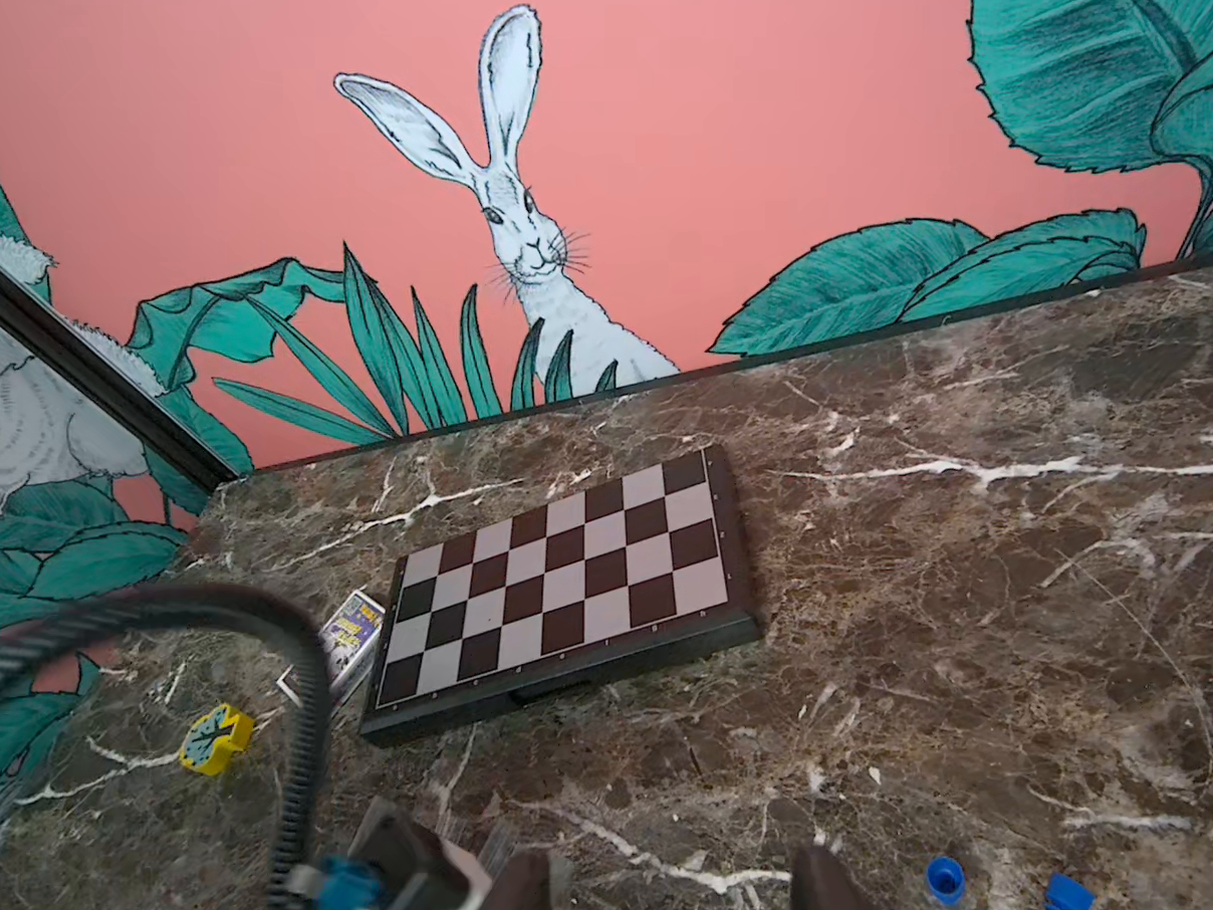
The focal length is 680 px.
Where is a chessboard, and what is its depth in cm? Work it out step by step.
Location: (591, 590)
Opposite edges: (383, 647), (742, 541)
Size in the image = √((742 − 383)² + (647 − 541)²) = 374 px
Real size ≈ 27.4 cm
Depth = focal length × real size / size in the image = 680 × 27.4 / 374 = 49.8 cm
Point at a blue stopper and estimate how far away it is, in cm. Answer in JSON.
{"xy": [946, 878], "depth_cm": 30.4}
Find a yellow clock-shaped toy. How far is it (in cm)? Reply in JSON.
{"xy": [217, 740], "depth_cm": 52.6}
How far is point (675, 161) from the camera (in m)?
0.511
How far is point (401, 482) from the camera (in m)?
0.673
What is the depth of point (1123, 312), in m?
0.471
